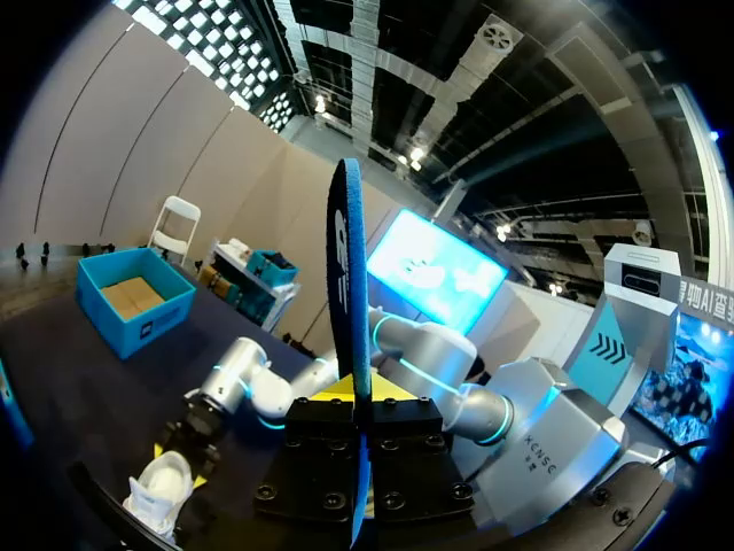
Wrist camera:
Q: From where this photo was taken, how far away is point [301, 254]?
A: About 2.4 metres.
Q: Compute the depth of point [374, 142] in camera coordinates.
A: About 6.5 metres.
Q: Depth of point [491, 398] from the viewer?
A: About 0.4 metres.
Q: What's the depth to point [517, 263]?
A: About 6.8 metres.
